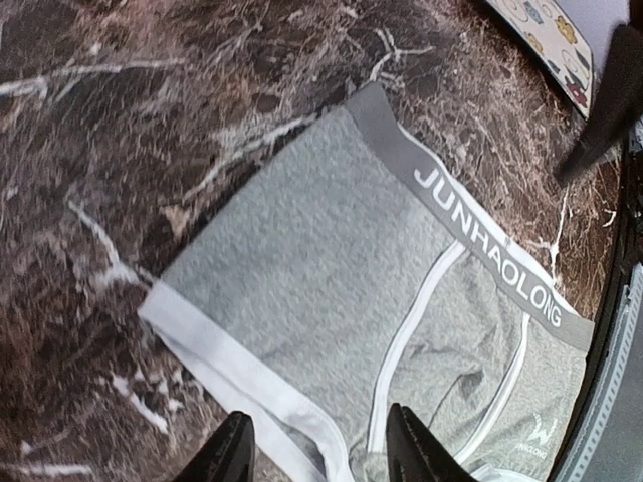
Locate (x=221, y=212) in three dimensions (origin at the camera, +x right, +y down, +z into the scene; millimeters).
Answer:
(-46, -15, 170)

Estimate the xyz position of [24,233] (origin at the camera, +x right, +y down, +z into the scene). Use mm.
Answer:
(-153, -5, 139)

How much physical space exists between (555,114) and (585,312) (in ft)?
0.70

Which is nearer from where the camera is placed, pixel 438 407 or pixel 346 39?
pixel 438 407

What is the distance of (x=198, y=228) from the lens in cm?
17.1

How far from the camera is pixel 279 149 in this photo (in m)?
0.19

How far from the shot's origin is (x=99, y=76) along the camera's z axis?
0.528 feet

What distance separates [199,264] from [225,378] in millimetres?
59

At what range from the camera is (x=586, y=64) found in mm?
334

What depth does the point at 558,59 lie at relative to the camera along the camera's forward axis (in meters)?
0.31

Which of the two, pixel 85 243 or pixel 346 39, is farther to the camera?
pixel 346 39

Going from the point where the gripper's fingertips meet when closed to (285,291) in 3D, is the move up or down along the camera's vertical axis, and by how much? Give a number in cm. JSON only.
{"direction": "up", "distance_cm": 2.8}

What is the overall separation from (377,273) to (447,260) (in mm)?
53

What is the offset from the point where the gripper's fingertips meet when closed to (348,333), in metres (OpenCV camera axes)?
(0.017, -0.004, 0.092)

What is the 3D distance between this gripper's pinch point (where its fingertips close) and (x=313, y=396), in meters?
0.09

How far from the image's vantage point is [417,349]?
19.5 cm

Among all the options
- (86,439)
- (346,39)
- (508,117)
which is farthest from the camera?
(508,117)

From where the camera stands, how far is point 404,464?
3.02 inches

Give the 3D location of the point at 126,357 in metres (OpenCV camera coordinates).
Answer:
(-0.094, 0.058, 0.150)

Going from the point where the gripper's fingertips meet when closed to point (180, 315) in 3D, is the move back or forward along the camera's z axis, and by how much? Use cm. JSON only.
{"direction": "forward", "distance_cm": 5.8}

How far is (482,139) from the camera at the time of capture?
245mm

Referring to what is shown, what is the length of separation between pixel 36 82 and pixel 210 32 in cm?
11.6

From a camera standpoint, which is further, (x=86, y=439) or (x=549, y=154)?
(x=549, y=154)

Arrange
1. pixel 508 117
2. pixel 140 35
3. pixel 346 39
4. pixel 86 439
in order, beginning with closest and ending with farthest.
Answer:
1. pixel 86 439
2. pixel 140 35
3. pixel 346 39
4. pixel 508 117

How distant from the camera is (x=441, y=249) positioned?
0.21 meters

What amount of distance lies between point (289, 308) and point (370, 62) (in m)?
0.17

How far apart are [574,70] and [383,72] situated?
323 millimetres
